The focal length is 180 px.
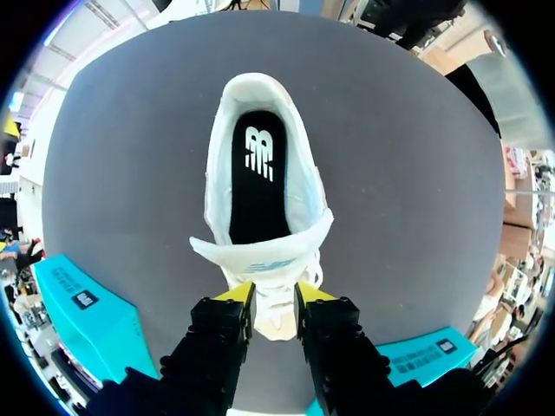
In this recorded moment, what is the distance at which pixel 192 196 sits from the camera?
22.9 cm

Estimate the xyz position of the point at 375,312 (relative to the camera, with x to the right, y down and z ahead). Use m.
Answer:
(0.168, 0.168, 0.241)

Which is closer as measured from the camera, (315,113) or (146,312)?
(315,113)

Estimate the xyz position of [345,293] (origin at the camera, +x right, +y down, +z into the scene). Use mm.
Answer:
(103, 119, 238)

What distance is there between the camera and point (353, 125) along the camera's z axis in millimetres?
222

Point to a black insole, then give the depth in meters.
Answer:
[258, 186], 0.190 meters

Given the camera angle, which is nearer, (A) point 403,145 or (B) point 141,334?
(A) point 403,145

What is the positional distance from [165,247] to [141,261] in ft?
0.208

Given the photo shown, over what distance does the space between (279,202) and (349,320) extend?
0.141m

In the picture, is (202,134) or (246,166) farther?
(202,134)

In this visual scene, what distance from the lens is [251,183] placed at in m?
0.190

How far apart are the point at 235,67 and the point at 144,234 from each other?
298 millimetres

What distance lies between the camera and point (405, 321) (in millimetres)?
244

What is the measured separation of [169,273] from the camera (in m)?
0.236

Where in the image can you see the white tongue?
(264, 261)

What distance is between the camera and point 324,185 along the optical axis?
0.748ft

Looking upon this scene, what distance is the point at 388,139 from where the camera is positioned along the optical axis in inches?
8.78

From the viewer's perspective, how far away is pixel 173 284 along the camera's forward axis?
23.8cm

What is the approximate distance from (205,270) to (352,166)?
0.248 m
